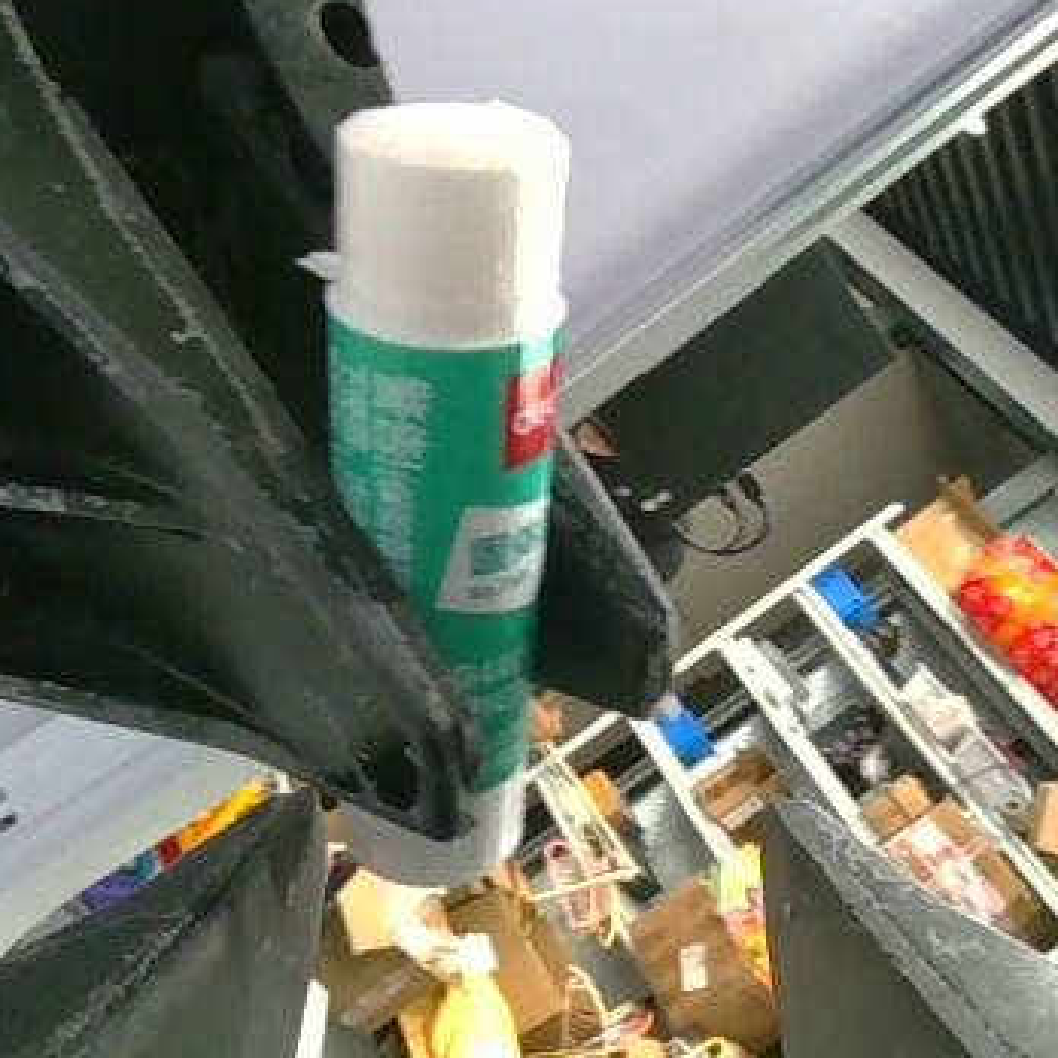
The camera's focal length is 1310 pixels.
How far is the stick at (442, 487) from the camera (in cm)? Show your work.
True span ≈ 1.9 cm
Edges: (337, 486), (550, 490)
Apparent span = sqrt((550 - 337)^2 + (490 - 486)^2) = 213 px
Distance from the camera = focal length * true span / apparent span = 1310 * 1.9 / 213 = 11.7 cm
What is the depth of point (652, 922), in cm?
397.2
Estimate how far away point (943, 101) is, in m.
0.81
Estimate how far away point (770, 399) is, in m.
1.00
